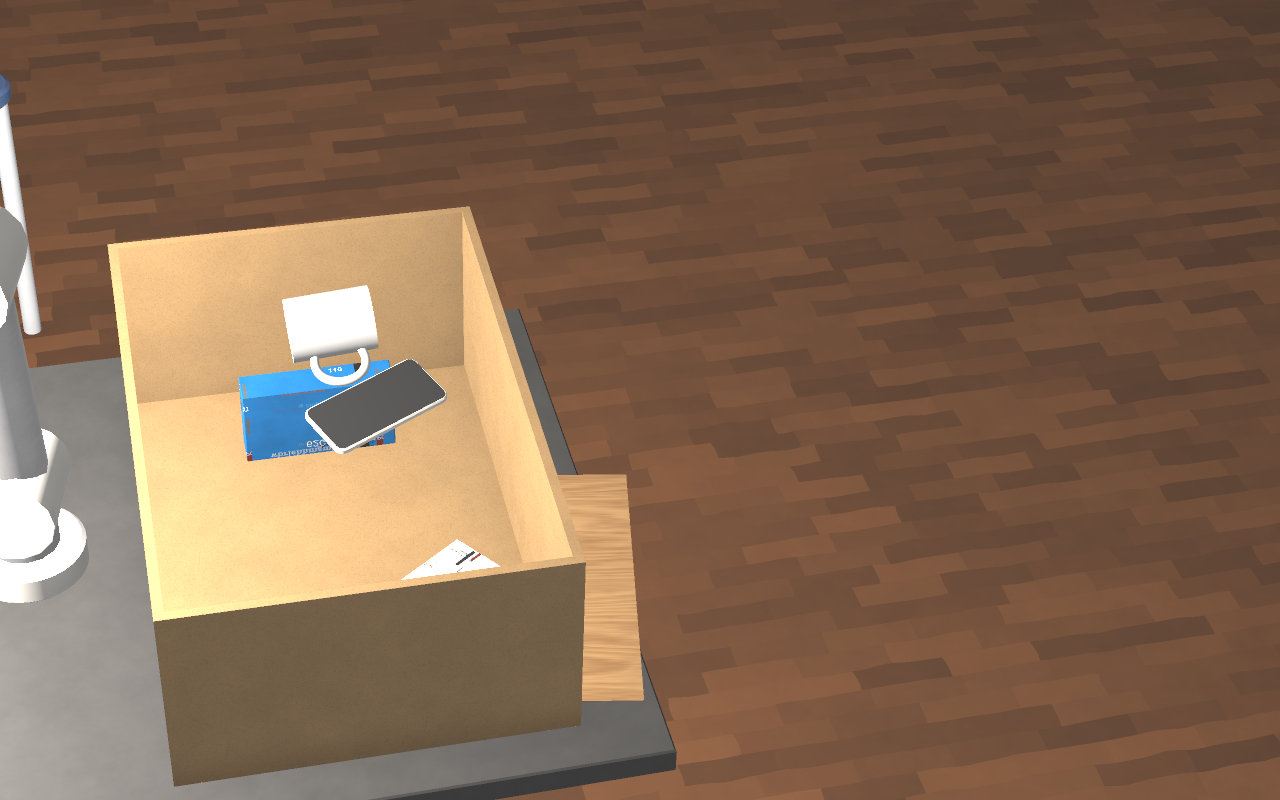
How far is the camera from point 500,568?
88.64 inches

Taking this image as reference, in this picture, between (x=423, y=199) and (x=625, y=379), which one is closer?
(x=625, y=379)

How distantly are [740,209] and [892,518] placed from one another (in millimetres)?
844

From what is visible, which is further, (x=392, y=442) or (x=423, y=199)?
(x=423, y=199)

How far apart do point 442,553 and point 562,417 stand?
4.462 ft

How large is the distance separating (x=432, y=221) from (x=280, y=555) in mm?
416

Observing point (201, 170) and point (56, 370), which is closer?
point (56, 370)

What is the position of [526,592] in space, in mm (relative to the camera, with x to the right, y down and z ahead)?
(-107, 181, 2268)

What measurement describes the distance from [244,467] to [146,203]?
1.67 m

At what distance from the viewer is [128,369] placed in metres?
2.46

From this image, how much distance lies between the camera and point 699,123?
4.51m

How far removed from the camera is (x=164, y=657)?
2211 millimetres

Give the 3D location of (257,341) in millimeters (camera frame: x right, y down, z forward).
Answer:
(-435, -67, 2748)

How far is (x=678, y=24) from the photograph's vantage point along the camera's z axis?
188.88 inches

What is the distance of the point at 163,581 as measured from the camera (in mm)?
2535

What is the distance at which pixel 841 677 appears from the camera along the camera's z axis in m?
3.40

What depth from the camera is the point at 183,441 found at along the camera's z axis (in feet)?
8.90
